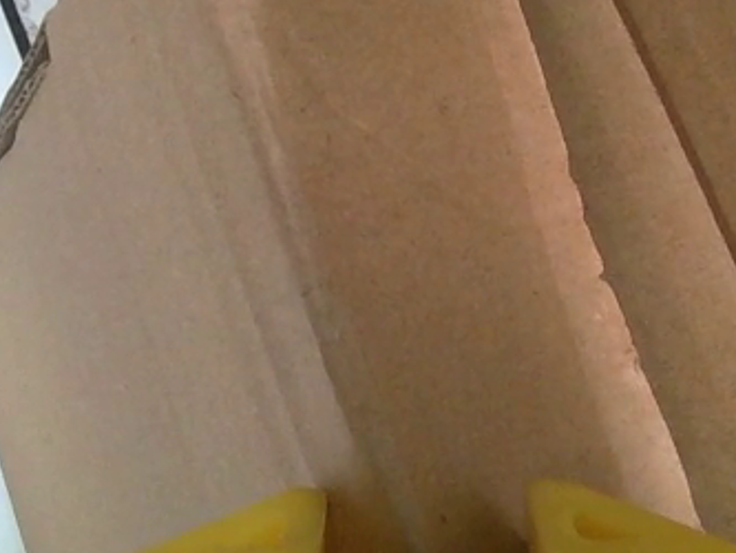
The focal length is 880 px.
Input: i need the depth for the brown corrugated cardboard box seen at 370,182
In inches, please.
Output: 3.5 in
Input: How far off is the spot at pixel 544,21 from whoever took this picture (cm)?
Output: 11.0 cm
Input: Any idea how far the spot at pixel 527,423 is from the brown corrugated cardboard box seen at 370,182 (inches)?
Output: 1.2 in
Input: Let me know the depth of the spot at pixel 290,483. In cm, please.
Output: 9.5 cm
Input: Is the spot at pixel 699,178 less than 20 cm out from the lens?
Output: Yes
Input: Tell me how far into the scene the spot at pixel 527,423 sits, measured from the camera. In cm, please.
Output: 9.2 cm
